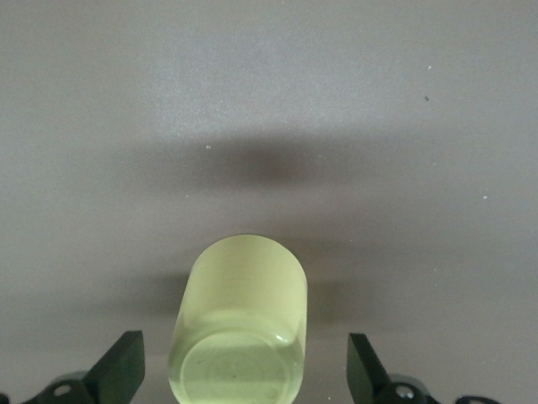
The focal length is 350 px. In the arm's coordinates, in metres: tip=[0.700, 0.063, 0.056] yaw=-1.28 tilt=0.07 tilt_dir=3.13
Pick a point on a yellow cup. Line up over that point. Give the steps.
Yellow cup: pixel (242, 345)
Where the gripper would land: (249, 341)
Error right in the picture ~ -0.001 m
Error up in the picture ~ 0.015 m
Picture right, in the arm's axes = (cos(yaw), sin(yaw)) = (cos(-1.28), sin(-1.28)) = (0.287, -0.958)
Picture up, in the arm's axes = (-sin(yaw), cos(yaw)) = (0.958, 0.287)
Move = error right * picture right + error up * picture up = -0.001 * (0.287, -0.958) + 0.015 * (0.958, 0.287) = (0.014, 0.005) m
Target = tip + move = (0.700, 0.063) + (0.014, 0.005) = (0.714, 0.068) m
Distance to move = sqrt(0.014**2 + 0.005**2) = 0.015 m
Lined up to begin with (within 0.02 m)? 0.015 < 0.02, so yes
